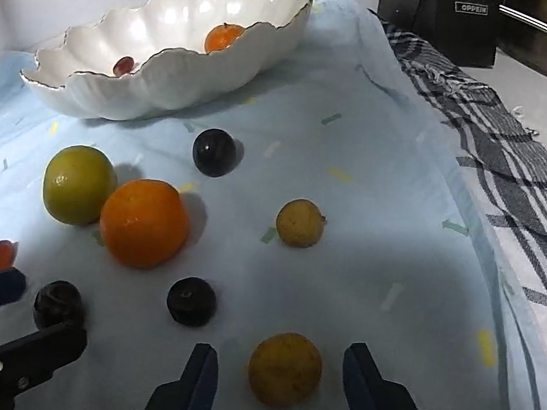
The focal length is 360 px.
A tool is carried from the yellow-brown round fruit near (286,363) straight over to the small orange near (143,220). Does it head right or left in the picture?
1. right
2. left
2.

If a detector's box for the small orange near (143,220) landed squarely on the yellow-brown round fruit near (286,363), is the box displaced to the left or right of where it belongs?
1. left
2. right
2.

